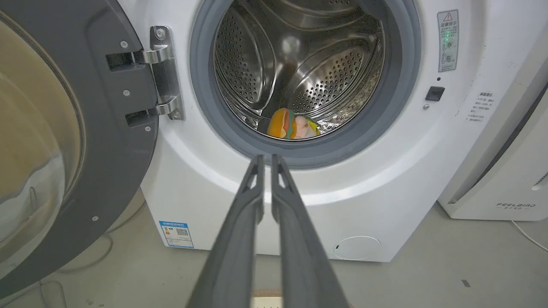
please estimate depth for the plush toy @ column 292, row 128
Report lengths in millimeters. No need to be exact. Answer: 553
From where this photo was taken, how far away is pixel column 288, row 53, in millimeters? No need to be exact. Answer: 651
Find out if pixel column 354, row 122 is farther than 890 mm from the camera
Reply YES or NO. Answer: NO
